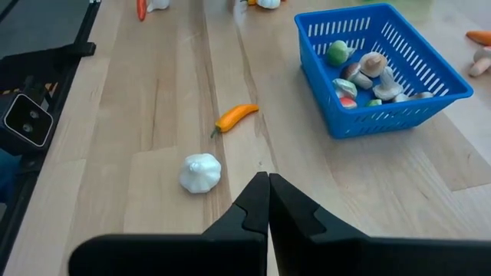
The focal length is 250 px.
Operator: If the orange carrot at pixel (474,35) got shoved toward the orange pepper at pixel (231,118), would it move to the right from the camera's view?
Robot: no
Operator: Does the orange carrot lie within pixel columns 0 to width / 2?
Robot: no
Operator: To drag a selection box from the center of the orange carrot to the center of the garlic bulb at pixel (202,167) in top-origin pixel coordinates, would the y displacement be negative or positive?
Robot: positive
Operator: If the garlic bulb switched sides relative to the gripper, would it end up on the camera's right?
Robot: yes
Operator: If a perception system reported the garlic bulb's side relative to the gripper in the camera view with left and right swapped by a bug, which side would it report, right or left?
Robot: right
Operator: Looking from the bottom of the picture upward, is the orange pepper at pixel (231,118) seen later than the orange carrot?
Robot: no
